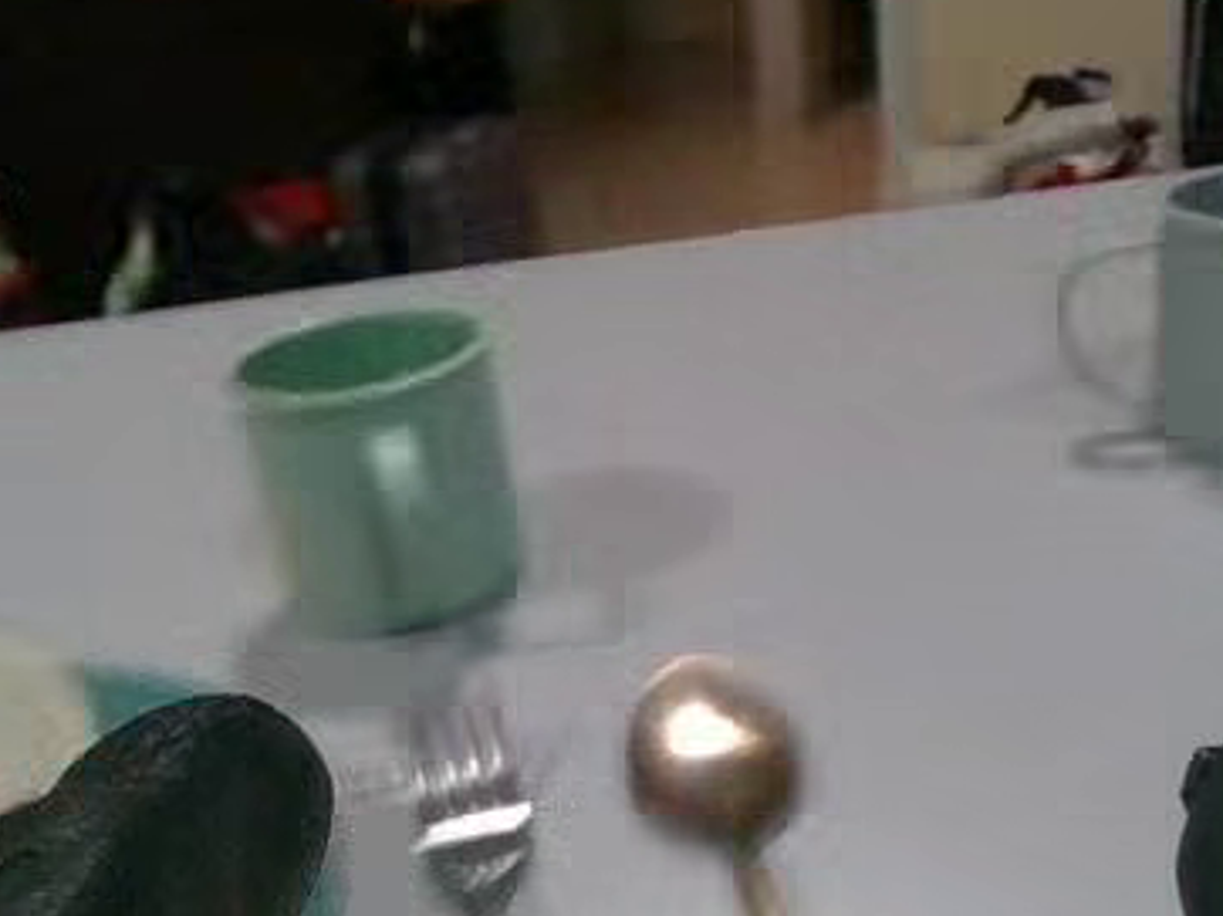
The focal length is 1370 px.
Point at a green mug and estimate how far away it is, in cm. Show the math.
Location: (373, 414)
Edge pixels: (265, 496), (504, 448)
Span in the image = √((504 - 265)² + (496 - 448)²) = 244 px
Actual span ≈ 7.1 cm
Depth = focal length · actual span / span in the image = 1370 · 7.1 / 244 = 39.9 cm
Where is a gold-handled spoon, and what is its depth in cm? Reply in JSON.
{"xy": [711, 745], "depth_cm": 32.0}
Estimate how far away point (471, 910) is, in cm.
30.3
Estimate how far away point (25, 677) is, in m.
0.27
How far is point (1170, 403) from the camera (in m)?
0.45
